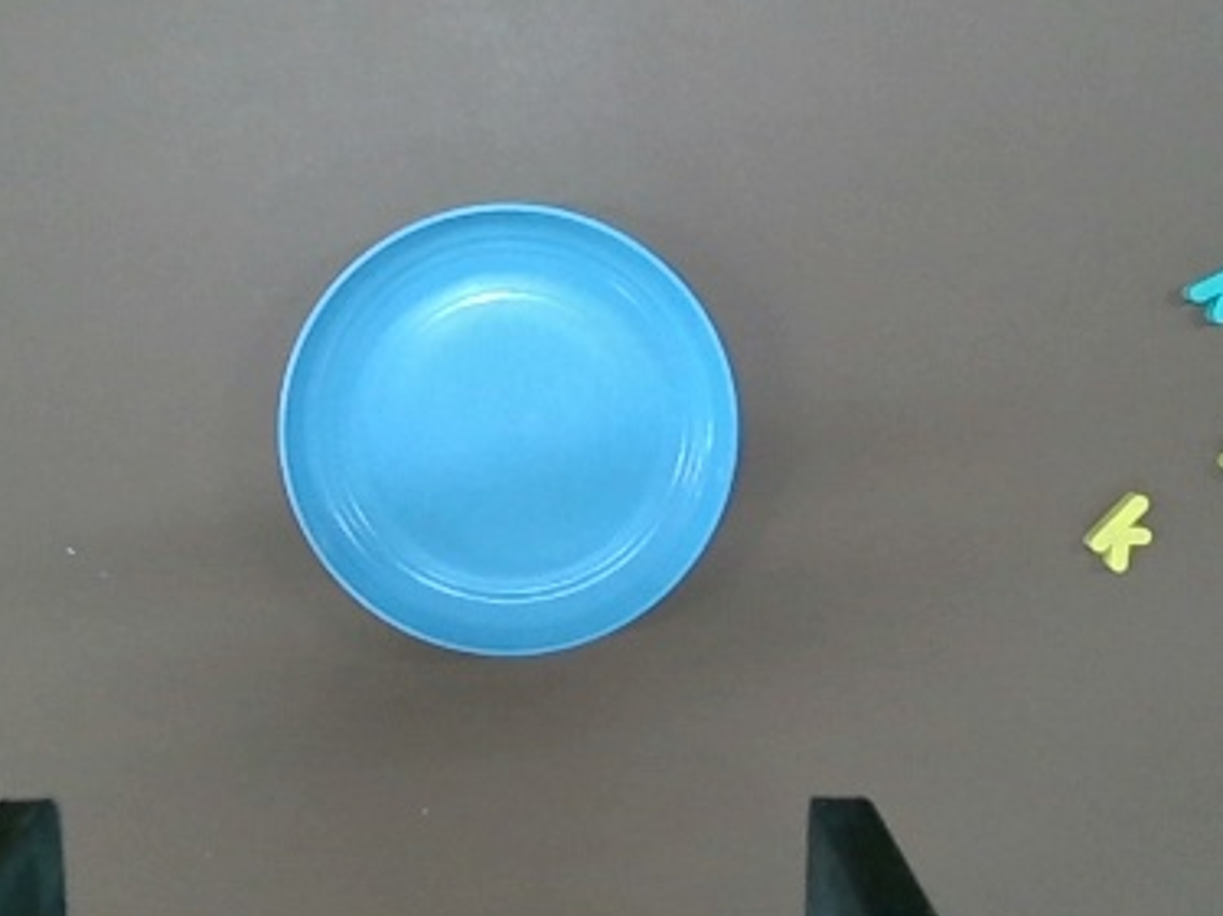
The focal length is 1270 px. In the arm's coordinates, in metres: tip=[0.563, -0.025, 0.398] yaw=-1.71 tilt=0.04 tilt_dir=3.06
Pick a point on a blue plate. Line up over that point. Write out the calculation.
Blue plate: at (513, 415)
Where the gripper would land: (493, 372)
Offset right in the image ≈ 0.009 m
Offset up in the image ≈ -0.019 m
Image right, in the arm's axes = (cos(yaw), sin(yaw)) = (cos(-1.71), sin(-1.71)) = (-0.139, -0.990)
Image up, in the arm's axes = (-sin(yaw), cos(yaw)) = (0.990, -0.139)
Move = offset right × image right + offset up × image up = 0.009 × (-0.139, -0.990) + (-0.019) × (0.990, -0.139) = (-0.020, -0.006) m
New position = tip + move = (0.563, -0.025) + (-0.020, -0.006) = (0.543, -0.031) m
Distance to move = √((-0.020)² + (-0.006)²) = 0.021 m
Lined up to begin with (within 0.02 m)? 0.021 ≥ 0.02, so no
